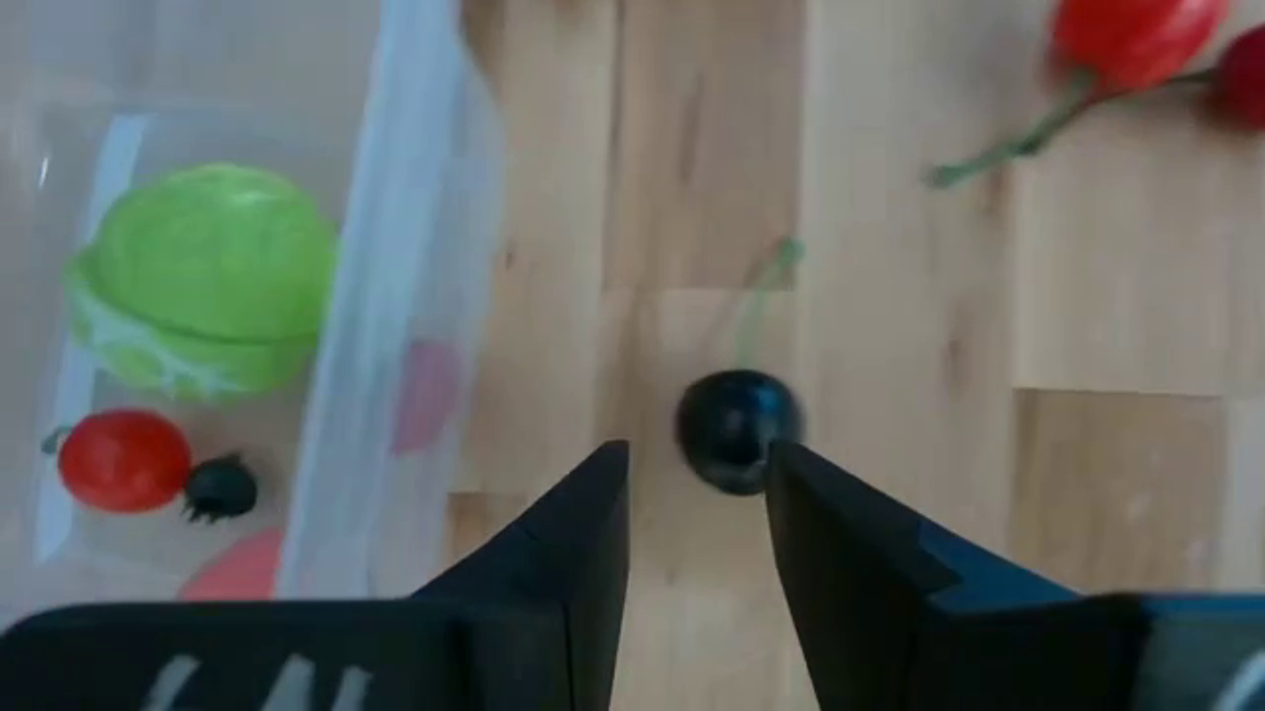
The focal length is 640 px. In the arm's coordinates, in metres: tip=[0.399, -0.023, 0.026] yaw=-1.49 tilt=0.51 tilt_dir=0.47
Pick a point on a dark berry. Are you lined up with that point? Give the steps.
Dark berry: pixel (734, 429)
Spot straight below the gripper: (712, 462)
Gap right in the picture ≈ 0.004 m
Gap up in the picture ≈ 0.006 m
Picture right, in the arm's axes = (cos(yaw), sin(yaw)) = (cos(-1.49), sin(-1.49)) = (0.081, -0.997)
Picture up, in the arm's axes = (-sin(yaw), cos(yaw)) = (0.997, 0.081)
Move = gap right × picture right + gap up × picture up = 0.004 × (0.081, -0.997) + 0.006 × (0.997, 0.081) = (0.006, -0.004) m
Target = tip + move = (0.399, -0.023) + (0.006, -0.004) = (0.405, -0.027) m
Length of the move = √(0.006² + (-0.004)²) = 0.007 m
Lined up (within 0.02 m)? 0.007 < 0.02, so yes
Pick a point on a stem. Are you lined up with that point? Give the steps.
Stem: pixel (1040, 133)
Spot straight below the gripper: (712, 462)
Gap right in the picture ≈ 0.067 m
Gap up in the picture ≈ 0.067 m
Picture right, in the arm's axes = (cos(yaw), sin(yaw)) = (cos(-1.49), sin(-1.49)) = (0.081, -0.997)
Picture up, in the arm's axes = (-sin(yaw), cos(yaw)) = (0.997, 0.081)
Move = gap right × picture right + gap up × picture up = 0.067 × (0.081, -0.997) + 0.067 × (0.997, 0.081) = (0.072, -0.061) m
Target = tip + move = (0.399, -0.023) + (0.072, -0.061) = (0.471, -0.084) m
Length of the move = √(0.072² + (-0.061)²) = 0.094 m
Lined up (within 0.02 m)? 0.094 ≥ 0.02, so no
